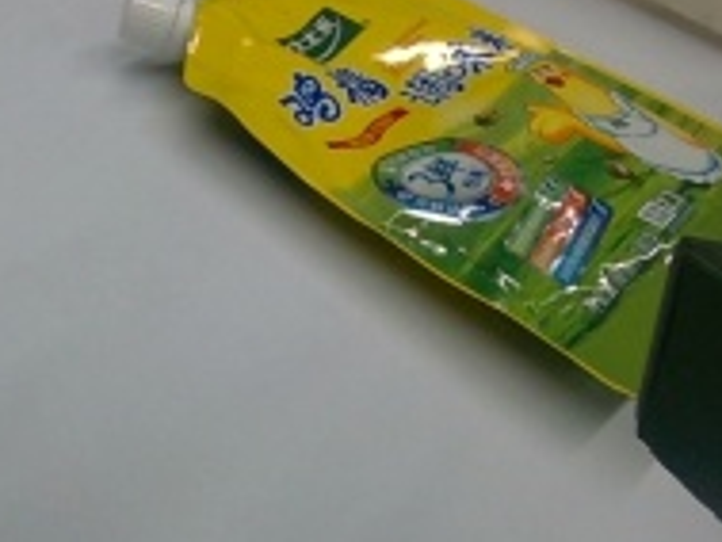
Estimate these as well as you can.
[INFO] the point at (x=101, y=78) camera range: 27 cm
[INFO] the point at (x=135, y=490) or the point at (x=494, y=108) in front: the point at (x=135, y=490)
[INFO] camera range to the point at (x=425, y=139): 26 cm
